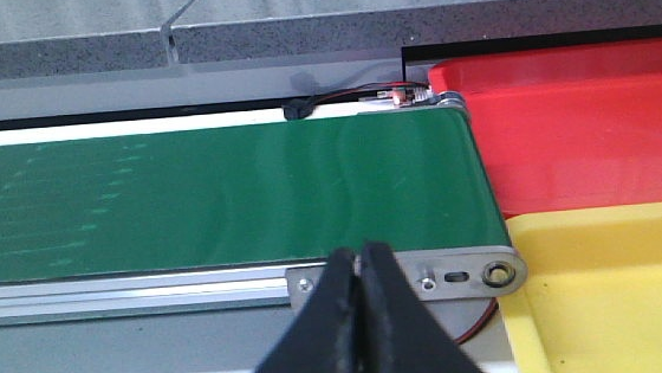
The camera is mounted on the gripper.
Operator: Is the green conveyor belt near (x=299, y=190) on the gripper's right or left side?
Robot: left
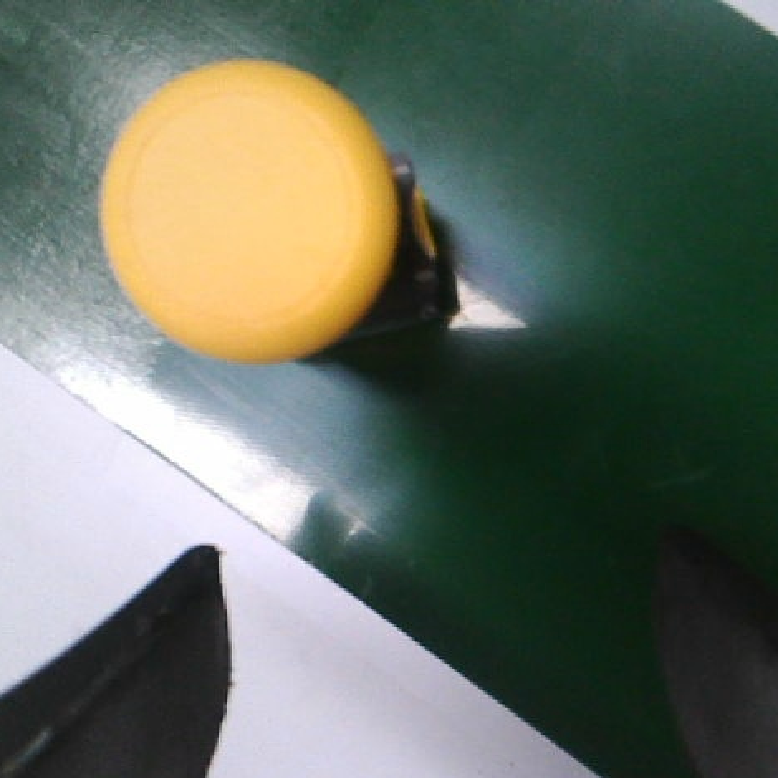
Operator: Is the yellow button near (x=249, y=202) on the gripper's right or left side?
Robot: left
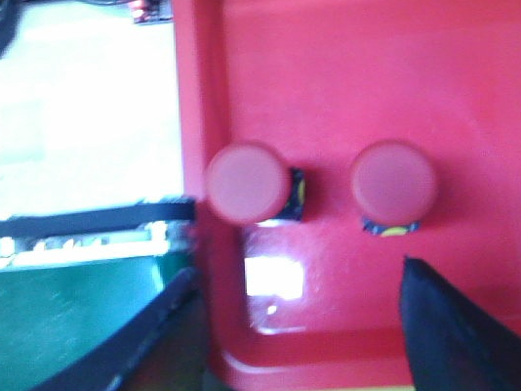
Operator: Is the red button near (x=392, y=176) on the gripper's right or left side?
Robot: right
